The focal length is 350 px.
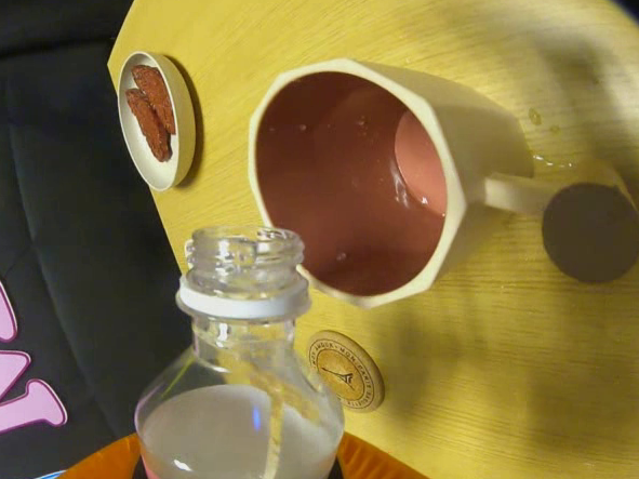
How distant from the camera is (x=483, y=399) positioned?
8.82 inches

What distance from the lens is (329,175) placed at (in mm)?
170

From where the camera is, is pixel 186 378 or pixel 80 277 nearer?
pixel 186 378

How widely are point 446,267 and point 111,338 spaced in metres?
0.648

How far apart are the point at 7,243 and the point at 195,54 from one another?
534mm

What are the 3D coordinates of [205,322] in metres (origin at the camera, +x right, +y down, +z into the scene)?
(-0.027, 0.023, 0.080)

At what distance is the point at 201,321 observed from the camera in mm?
81

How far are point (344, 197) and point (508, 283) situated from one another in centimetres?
11.8

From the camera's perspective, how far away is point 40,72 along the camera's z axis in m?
0.577

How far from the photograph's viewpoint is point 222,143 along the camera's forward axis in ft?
1.183

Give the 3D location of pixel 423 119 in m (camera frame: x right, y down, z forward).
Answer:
(0.030, -0.038, 0.090)

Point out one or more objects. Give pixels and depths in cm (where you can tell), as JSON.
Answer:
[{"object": "dark grey round coaster", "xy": [591, 231]}, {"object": "golden round disc", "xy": [346, 371], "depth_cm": 32.7}, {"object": "round wooden table", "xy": [514, 401], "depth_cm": 20.3}, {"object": "cream faceted cup", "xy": [384, 180], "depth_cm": 19.5}, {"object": "clear plastic bottle", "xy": [241, 390]}]

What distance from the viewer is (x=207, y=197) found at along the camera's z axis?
43.2 cm

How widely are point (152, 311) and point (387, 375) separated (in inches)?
19.77

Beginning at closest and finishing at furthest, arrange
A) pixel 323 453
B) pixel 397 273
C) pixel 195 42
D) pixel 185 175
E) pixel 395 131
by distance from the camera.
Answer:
pixel 323 453 → pixel 397 273 → pixel 395 131 → pixel 195 42 → pixel 185 175

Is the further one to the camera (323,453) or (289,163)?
(289,163)

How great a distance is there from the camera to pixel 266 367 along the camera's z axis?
0.085m

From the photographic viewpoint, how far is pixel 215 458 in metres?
0.068
